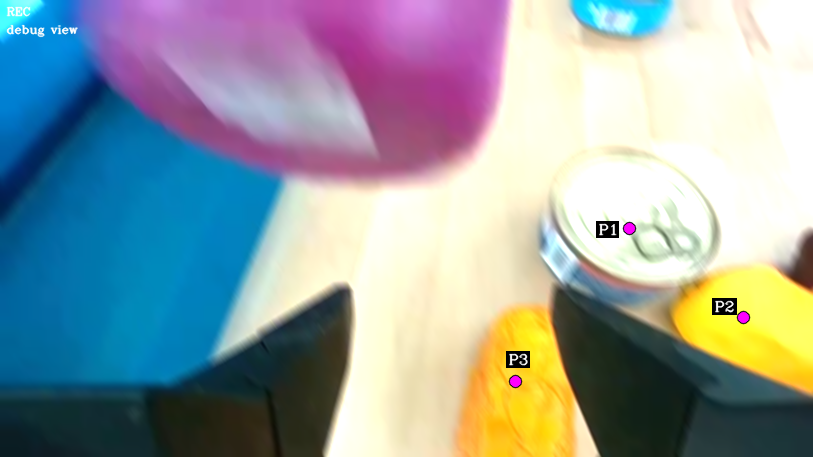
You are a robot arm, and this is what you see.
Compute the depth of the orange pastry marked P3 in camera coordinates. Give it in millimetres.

It's roughly 174 millimetres from the lens.

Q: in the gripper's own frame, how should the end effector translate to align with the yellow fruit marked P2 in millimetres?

About 149 millimetres to the right and 49 millimetres down.

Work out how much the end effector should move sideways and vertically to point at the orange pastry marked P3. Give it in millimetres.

The move is 34 millimetres to the right and 64 millimetres down.

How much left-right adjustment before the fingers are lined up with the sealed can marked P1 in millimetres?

It comes to 108 millimetres to the right.

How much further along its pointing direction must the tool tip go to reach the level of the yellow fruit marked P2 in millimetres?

About 72 millimetres along the axis.

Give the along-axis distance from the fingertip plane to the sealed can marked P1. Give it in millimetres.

It's 113 millimetres.

